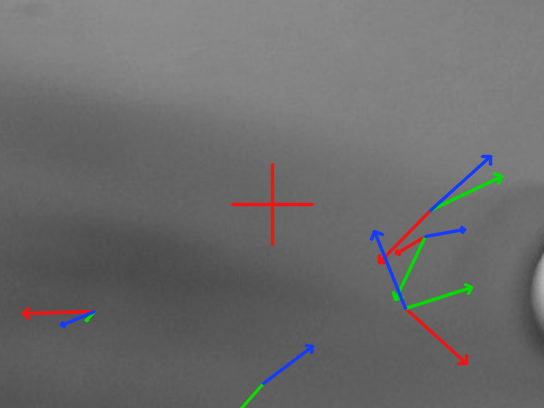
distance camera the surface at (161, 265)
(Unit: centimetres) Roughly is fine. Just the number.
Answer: 45
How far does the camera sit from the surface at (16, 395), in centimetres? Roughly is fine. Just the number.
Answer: 45
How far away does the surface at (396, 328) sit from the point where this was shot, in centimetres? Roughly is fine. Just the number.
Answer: 49
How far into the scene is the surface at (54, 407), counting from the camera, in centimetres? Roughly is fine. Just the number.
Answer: 46
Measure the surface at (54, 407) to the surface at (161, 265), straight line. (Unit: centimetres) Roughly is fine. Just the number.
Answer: 11
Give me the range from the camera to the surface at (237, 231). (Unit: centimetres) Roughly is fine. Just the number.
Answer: 45
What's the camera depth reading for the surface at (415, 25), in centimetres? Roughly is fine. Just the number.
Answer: 43
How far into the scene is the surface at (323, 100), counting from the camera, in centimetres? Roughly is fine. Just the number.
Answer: 44
